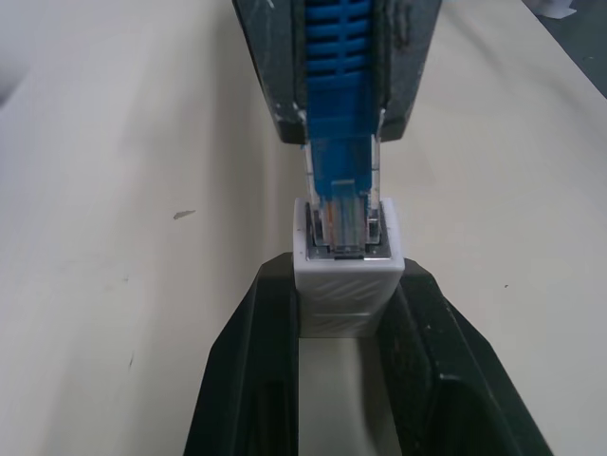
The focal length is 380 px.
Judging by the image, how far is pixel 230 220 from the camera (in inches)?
4.66

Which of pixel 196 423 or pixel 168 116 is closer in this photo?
pixel 196 423

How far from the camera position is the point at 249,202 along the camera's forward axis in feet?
0.404

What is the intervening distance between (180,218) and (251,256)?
1.11 inches

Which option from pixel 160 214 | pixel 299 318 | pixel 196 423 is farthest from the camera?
pixel 160 214

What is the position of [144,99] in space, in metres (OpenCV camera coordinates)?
(-0.068, -0.056, 0.160)

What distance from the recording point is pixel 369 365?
8.7cm

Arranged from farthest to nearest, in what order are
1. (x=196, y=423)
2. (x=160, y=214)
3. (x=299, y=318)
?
(x=160, y=214) > (x=299, y=318) > (x=196, y=423)

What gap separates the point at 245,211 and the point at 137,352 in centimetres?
5.1

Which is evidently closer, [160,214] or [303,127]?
[303,127]

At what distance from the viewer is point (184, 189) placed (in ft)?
0.418

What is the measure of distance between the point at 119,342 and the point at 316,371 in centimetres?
5.1

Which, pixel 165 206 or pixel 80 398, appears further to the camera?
pixel 165 206

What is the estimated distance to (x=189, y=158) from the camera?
0.137 meters

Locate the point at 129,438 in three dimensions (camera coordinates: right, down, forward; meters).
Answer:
(-0.039, 0.047, 0.083)

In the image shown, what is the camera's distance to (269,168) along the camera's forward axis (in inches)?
5.24

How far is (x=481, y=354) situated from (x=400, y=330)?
1.4 cm

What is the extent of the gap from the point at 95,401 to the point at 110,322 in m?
0.020

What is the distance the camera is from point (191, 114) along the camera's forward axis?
154 millimetres

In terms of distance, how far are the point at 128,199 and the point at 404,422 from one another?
10.6 centimetres

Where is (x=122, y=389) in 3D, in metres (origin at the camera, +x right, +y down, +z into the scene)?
(-0.044, 0.038, 0.089)

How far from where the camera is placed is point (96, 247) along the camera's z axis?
11.3 centimetres

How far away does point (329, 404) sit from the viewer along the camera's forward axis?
0.270ft
